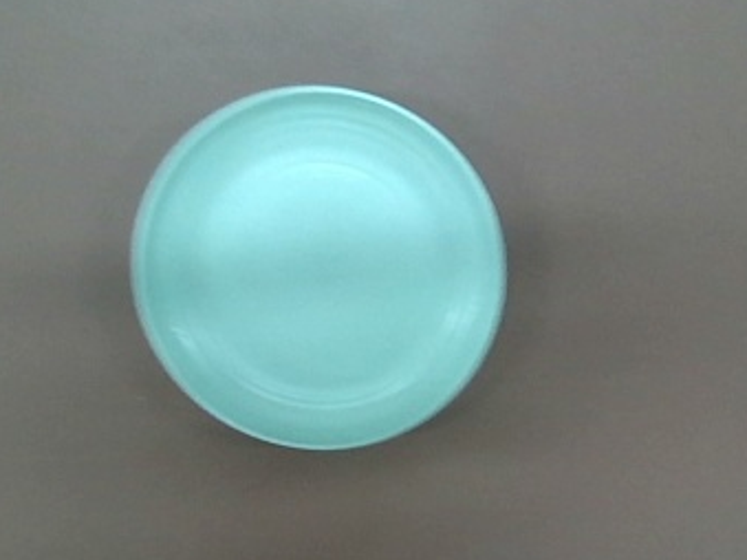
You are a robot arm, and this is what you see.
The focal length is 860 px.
Q: Determine the physical width of the green plate. Tell me briefly.
A: Around 19.9 cm across.
Q: Please tell me the depth of the green plate as seen from the camera. Tell me briefly.
A: The green plate sits about 47.6 cm away.
